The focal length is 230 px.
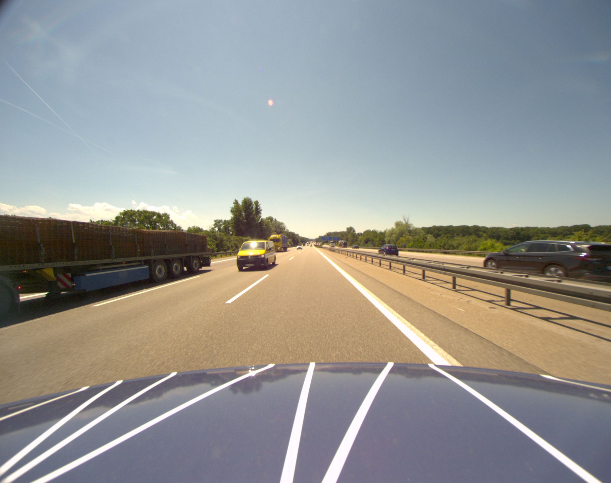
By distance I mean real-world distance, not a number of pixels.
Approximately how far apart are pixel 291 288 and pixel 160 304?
13.8 ft

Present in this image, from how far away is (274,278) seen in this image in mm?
11360

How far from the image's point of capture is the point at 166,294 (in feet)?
28.3

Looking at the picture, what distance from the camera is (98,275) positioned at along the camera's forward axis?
7787mm

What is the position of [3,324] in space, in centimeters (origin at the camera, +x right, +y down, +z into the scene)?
(-670, 186, 533)

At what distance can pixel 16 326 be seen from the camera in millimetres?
5551

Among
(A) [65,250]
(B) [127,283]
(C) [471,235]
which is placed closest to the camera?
(A) [65,250]

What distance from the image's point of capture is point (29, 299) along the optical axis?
5.86 metres

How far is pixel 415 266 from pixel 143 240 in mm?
11257

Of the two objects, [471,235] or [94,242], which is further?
[471,235]

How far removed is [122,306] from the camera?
23.0 ft

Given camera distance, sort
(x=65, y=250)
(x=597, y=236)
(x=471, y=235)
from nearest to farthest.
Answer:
(x=65, y=250) < (x=597, y=236) < (x=471, y=235)

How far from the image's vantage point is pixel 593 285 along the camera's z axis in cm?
656

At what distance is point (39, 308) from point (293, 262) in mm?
15701

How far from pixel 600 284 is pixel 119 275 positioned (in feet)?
50.4

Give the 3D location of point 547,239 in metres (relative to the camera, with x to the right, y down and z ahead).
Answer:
(28.84, -0.21, 26.39)

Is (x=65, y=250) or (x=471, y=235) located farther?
(x=471, y=235)

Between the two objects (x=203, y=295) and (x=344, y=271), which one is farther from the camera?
(x=344, y=271)

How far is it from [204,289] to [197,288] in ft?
1.26

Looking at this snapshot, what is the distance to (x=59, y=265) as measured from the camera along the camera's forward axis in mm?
6713

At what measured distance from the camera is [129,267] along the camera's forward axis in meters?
9.18

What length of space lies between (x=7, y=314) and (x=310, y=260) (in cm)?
1944

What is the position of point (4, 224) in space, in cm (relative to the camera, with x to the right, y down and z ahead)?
(-689, -38, 557)
